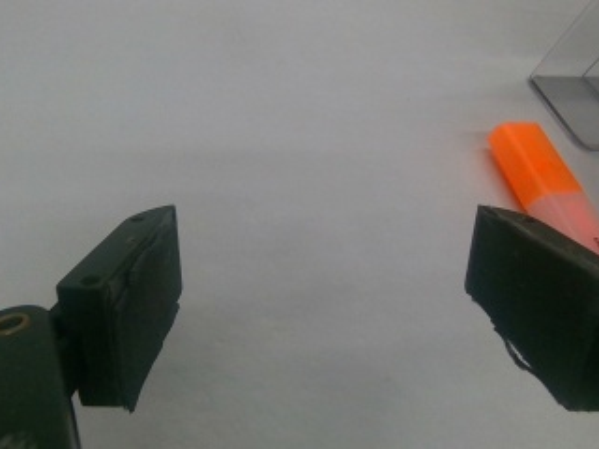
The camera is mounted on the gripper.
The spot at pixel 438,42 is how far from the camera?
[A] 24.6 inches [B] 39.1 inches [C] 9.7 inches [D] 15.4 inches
C
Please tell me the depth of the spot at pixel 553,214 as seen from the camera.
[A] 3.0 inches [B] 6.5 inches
B
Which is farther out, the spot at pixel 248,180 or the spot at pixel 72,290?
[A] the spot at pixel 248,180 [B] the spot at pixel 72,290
A
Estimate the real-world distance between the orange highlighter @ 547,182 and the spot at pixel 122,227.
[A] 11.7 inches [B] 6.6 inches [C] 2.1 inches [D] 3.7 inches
B
